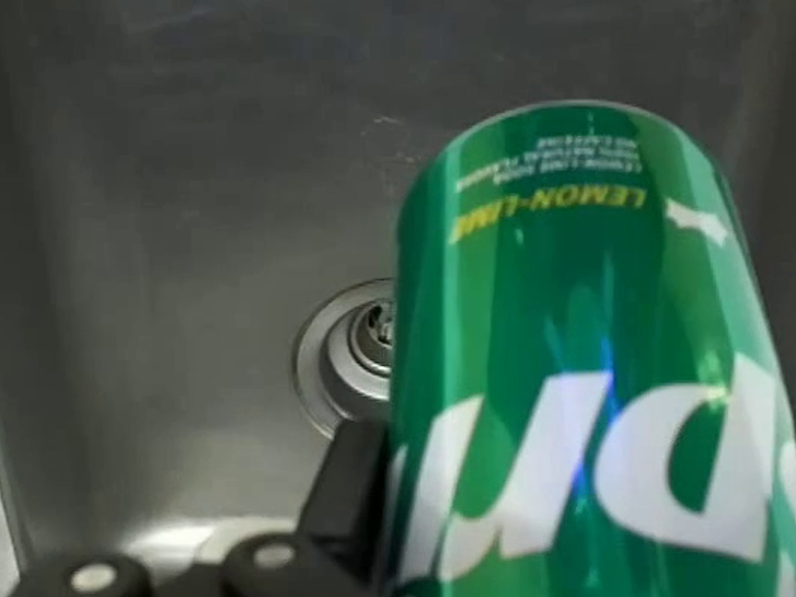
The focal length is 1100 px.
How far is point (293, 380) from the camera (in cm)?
61.1
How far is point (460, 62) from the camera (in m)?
0.508
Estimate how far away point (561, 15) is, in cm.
49.6
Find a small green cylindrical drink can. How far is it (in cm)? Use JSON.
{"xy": [605, 537], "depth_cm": 12.3}
